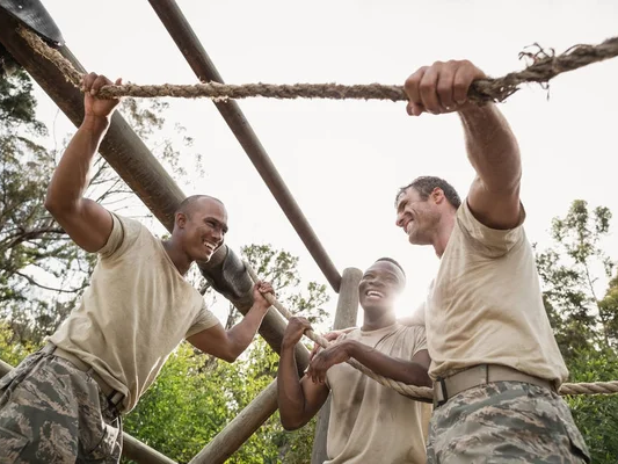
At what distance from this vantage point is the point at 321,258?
4.29 meters

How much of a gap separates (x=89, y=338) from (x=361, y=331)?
1.52 metres

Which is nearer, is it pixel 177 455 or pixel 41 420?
pixel 41 420

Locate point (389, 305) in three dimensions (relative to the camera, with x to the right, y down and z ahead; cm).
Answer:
(47, 43, 285)

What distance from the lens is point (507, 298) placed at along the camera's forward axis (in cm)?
160

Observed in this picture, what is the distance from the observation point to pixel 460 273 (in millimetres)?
1706

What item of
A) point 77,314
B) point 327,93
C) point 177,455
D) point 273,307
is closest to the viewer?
point 327,93

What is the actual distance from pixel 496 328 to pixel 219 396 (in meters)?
10.9

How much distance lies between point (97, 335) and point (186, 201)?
91cm

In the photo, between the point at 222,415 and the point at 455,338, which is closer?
the point at 455,338

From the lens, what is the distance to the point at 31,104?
16687 mm

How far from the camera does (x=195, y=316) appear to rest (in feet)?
7.75

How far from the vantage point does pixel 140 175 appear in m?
2.46

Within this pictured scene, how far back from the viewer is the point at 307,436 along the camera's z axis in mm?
9001

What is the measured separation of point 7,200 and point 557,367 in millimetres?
18032

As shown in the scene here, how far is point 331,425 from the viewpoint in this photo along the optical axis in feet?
8.05

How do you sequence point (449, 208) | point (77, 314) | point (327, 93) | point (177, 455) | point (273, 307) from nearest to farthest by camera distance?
point (327, 93) → point (77, 314) → point (449, 208) → point (273, 307) → point (177, 455)

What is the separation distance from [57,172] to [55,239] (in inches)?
707

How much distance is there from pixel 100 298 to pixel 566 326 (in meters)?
21.3

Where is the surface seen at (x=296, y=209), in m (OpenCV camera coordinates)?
(-0.10, -0.18, 3.82)

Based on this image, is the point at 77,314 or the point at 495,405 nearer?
the point at 495,405

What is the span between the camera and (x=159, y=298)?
2140 mm

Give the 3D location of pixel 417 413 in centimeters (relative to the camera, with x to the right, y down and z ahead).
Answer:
(52, 87, 234)
